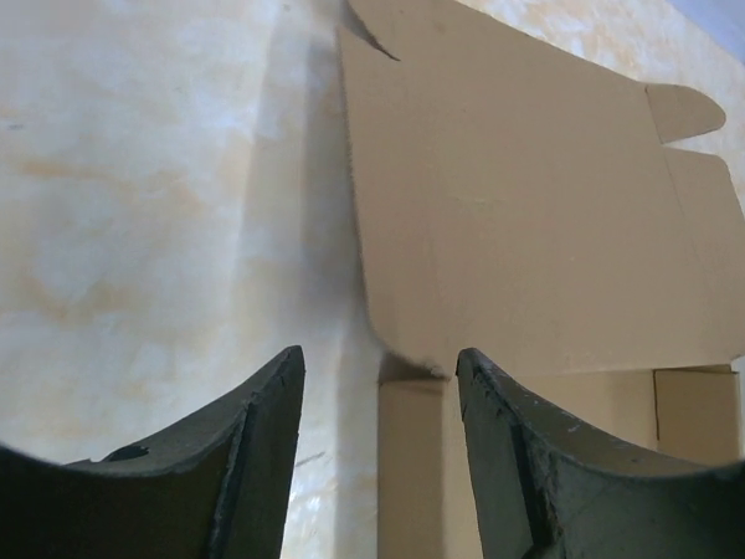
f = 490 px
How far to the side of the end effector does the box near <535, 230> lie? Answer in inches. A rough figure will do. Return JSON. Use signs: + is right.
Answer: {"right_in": 3}
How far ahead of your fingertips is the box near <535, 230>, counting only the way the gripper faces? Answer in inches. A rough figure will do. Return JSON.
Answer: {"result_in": 5}
